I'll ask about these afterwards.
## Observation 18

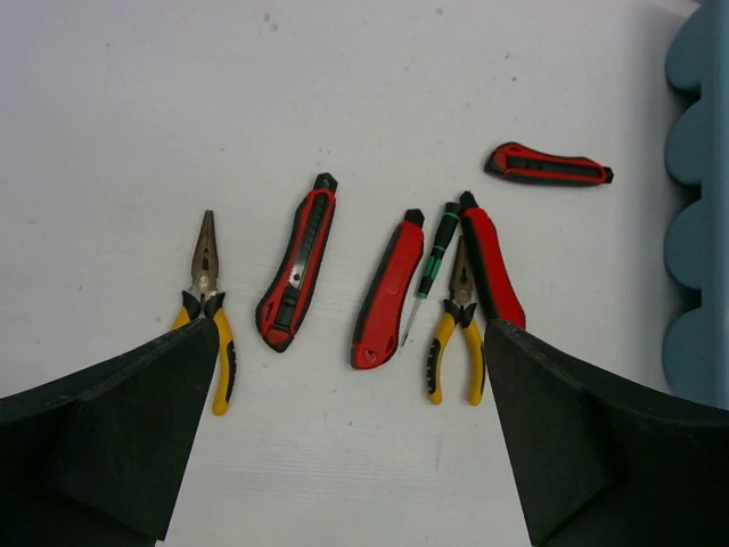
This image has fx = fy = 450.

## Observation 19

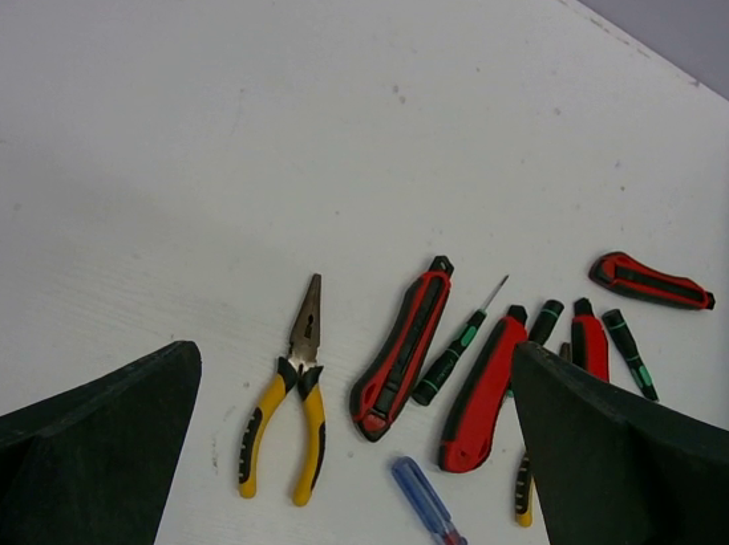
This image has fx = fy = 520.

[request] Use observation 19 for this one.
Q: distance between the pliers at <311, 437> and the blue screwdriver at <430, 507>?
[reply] Roughly 10.5 cm
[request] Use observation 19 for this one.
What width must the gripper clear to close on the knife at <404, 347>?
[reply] Roughly 3.3 cm
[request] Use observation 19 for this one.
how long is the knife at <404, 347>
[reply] Roughly 15.2 cm
